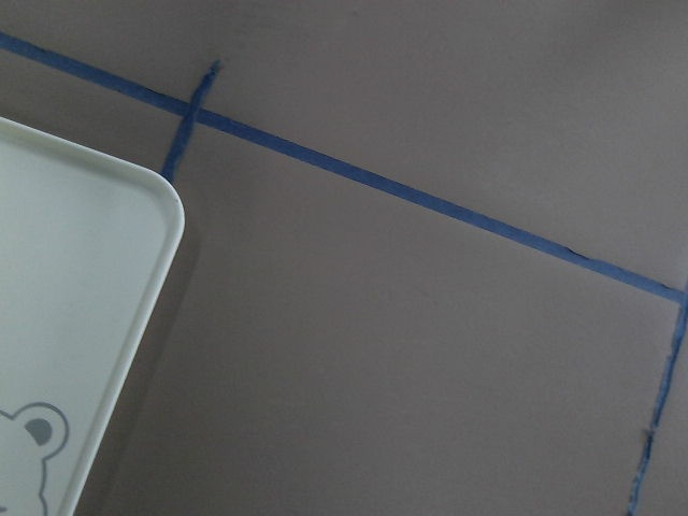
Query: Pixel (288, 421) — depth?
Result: ~13.0 inches
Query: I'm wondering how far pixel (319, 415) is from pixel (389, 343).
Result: ~2.7 inches
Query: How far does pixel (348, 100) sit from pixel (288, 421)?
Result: ~8.8 inches
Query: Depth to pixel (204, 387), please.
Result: ~12.7 inches
